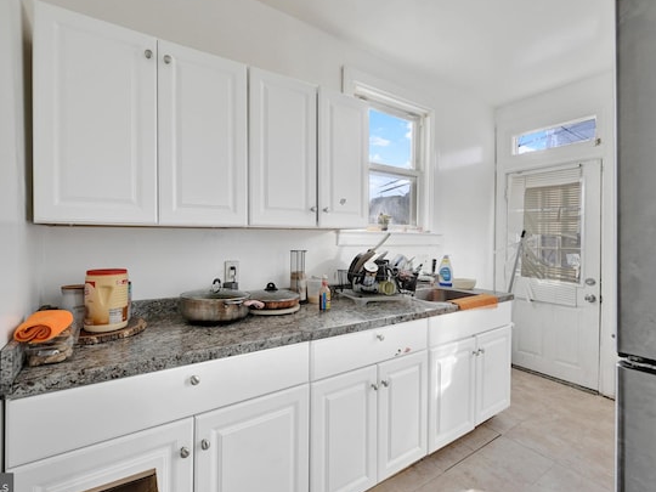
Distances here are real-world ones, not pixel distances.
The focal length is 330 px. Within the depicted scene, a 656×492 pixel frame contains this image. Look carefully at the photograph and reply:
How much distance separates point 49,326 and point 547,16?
120 inches

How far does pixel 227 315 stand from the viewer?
4.67 feet

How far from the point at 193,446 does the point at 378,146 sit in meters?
2.36

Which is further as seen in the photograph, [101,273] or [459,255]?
[459,255]

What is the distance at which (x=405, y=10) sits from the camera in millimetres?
2048

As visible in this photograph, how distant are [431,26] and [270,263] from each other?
1.92 meters

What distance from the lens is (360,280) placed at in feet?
6.87

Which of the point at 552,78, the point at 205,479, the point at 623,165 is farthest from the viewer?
the point at 552,78

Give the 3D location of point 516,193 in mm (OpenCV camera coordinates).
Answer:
(1946, -542, 3433)

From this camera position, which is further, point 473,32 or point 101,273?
point 473,32

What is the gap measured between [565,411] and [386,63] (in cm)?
306

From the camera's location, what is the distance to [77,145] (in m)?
1.18

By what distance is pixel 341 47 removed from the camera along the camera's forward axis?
2.35 meters

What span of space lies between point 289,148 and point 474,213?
7.82 ft

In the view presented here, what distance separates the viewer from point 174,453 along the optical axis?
1.08 meters

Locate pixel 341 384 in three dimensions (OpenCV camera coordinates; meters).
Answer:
(0.06, 0.62, 1.49)

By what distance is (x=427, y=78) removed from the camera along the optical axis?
9.57ft

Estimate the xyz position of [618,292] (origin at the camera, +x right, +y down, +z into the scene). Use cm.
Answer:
(45, 7, 53)

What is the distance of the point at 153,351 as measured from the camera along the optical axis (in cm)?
111

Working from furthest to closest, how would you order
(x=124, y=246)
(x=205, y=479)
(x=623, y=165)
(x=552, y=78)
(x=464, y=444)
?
(x=552, y=78)
(x=464, y=444)
(x=124, y=246)
(x=205, y=479)
(x=623, y=165)

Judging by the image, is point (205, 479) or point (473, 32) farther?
point (473, 32)

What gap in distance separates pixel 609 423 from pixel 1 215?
139 inches

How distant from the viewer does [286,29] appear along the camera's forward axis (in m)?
2.08
